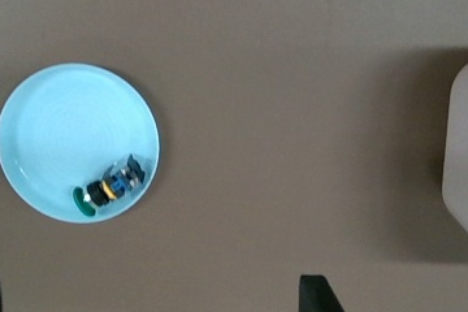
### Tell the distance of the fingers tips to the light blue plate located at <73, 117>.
434 millimetres.

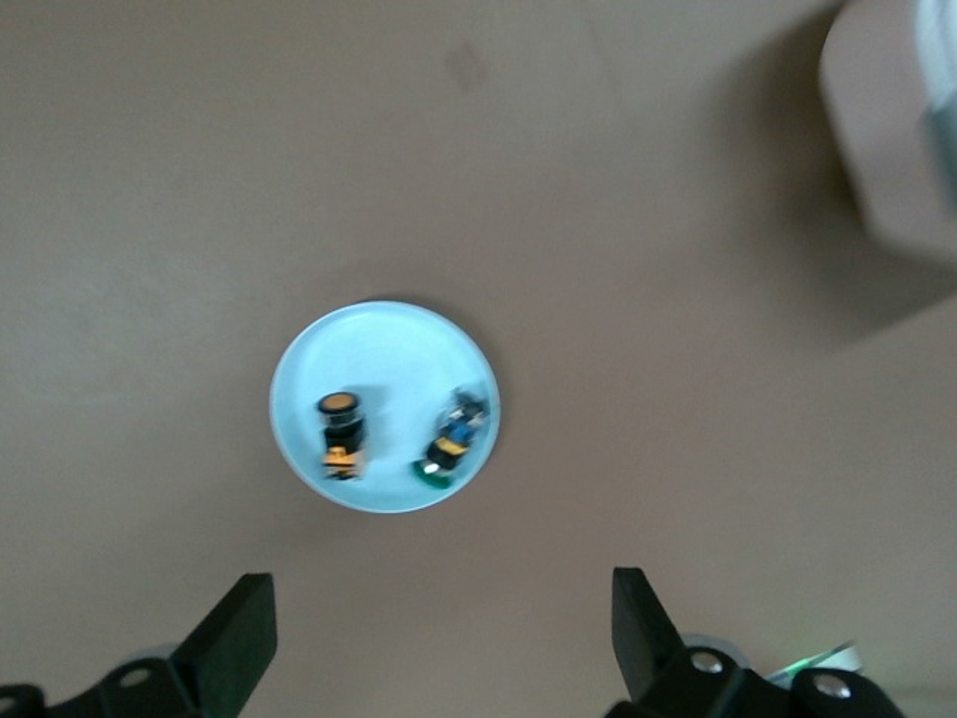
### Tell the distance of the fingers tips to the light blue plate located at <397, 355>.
330 millimetres.

